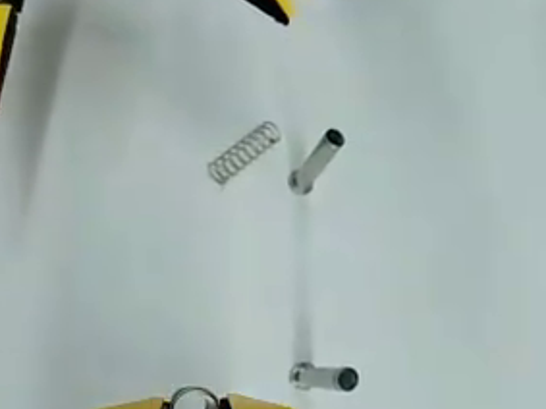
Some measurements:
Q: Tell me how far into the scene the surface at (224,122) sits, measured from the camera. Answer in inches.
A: 10.6 inches
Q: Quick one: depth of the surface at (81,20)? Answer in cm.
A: 27.3 centimetres
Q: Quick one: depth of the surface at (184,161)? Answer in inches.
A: 9.8 inches
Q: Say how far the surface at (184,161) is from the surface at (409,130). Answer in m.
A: 0.183 metres
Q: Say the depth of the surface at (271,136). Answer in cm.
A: 27.1 centimetres
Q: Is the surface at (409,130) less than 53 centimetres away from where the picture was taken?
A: yep
